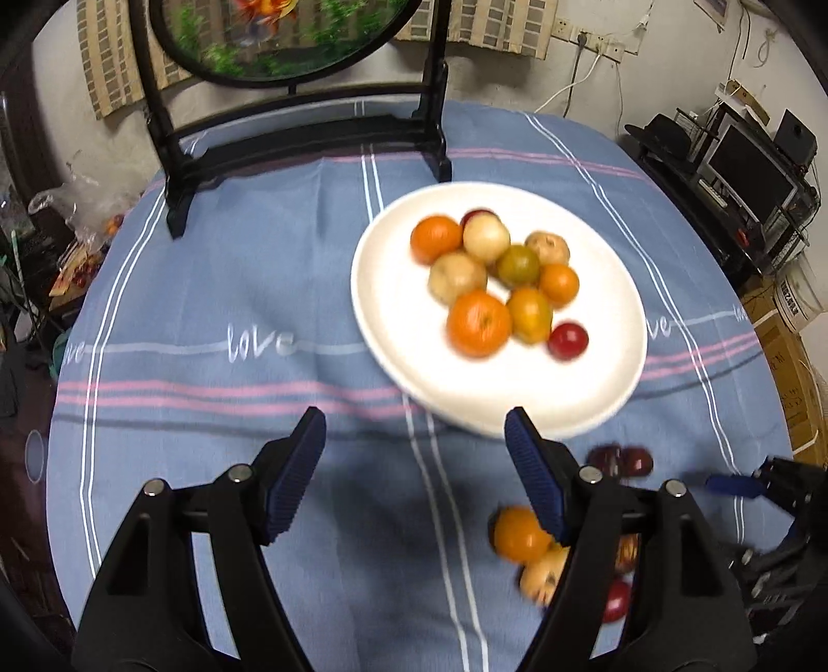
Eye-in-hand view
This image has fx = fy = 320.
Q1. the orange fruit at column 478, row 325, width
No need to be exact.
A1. Looks like 4 centimeters.

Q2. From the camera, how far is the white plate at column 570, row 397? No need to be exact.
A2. Approximately 21 centimeters.

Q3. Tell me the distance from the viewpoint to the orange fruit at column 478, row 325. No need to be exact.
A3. The camera is 20 centimeters from the orange fruit at column 478, row 325.

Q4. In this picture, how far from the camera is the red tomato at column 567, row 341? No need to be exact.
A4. Its depth is about 21 centimeters.

